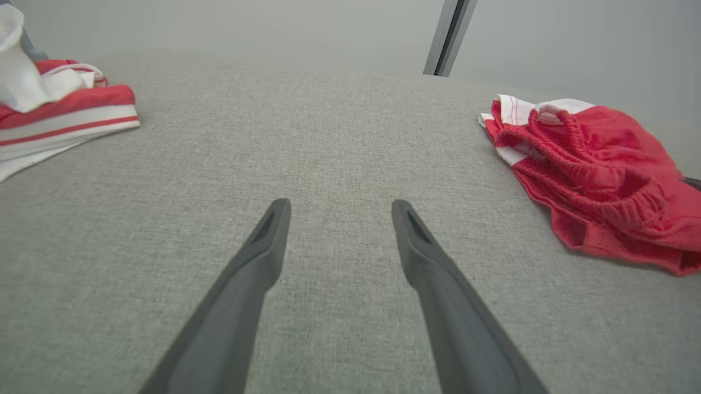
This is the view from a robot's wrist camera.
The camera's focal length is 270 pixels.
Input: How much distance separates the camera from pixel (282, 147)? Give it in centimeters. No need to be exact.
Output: 20cm
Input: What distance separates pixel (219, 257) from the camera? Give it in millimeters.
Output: 138mm
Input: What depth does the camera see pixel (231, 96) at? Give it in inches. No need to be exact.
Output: 10in
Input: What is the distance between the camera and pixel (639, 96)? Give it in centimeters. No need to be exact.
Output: 68cm
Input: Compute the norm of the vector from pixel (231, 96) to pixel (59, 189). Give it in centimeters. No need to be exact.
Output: 15cm
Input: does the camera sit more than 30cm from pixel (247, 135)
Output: no
